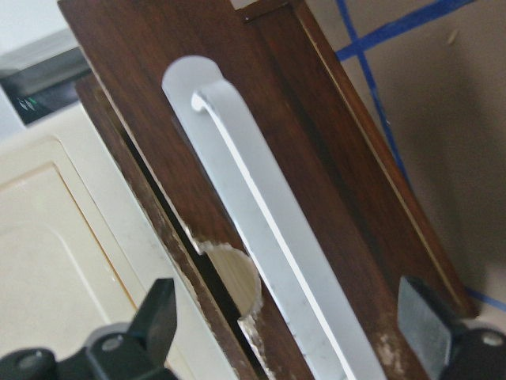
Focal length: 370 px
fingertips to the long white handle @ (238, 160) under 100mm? Yes.
